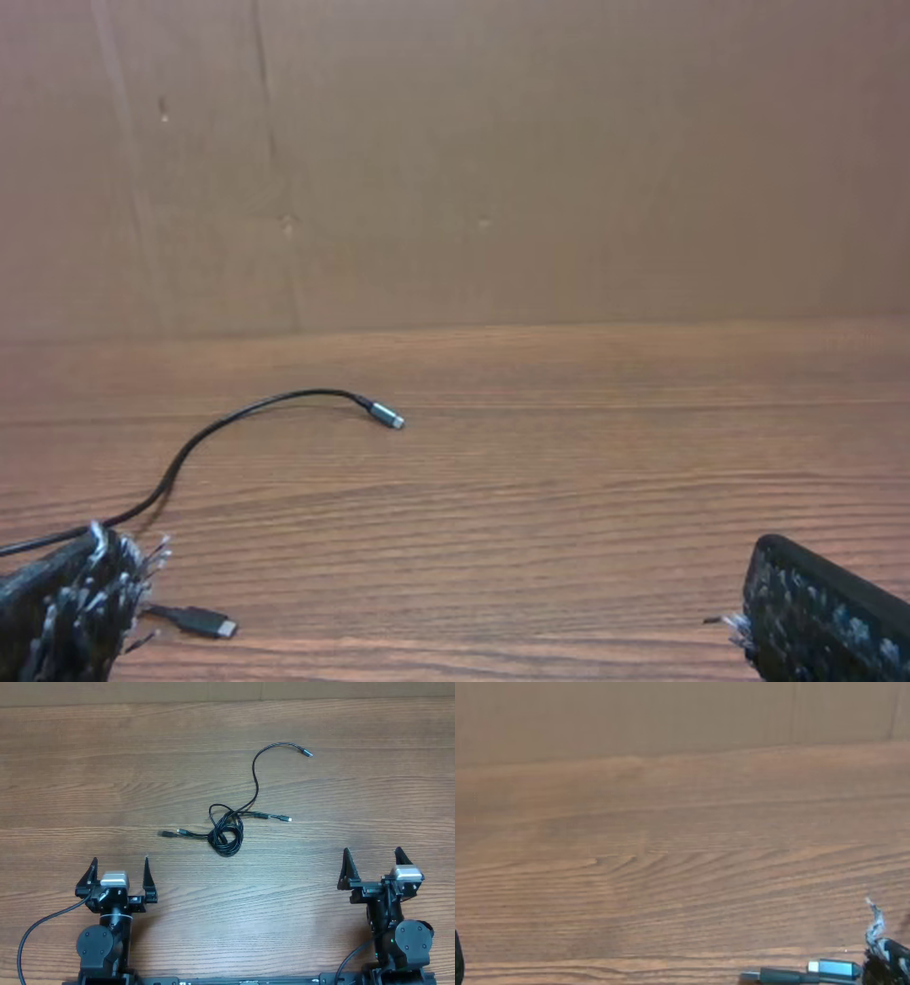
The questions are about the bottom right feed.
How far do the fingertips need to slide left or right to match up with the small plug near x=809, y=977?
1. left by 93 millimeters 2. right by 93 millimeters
2
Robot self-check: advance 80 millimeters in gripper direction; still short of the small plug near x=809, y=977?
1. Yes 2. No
1
